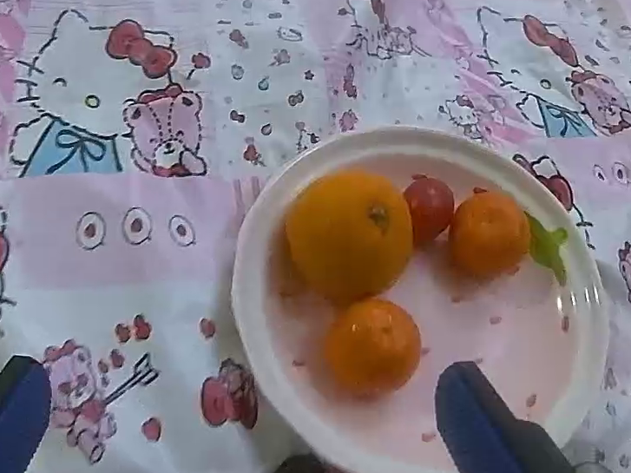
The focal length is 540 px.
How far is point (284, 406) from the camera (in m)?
0.211
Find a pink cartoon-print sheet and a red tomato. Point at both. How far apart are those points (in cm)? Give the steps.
Pink cartoon-print sheet: at (56, 49), depth ≈ 31.2 cm
Red tomato: at (428, 194), depth ≈ 27.1 cm
Gap in the image plane ≈ 23.5 cm
Depth gap = 31.2 − 27.1 = 4.1 cm
Total distance = √(gap in the image plane² + depth gap²) = √(23.5² + 4.1²) = 23.9 cm
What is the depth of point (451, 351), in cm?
25.3
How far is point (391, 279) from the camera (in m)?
0.240
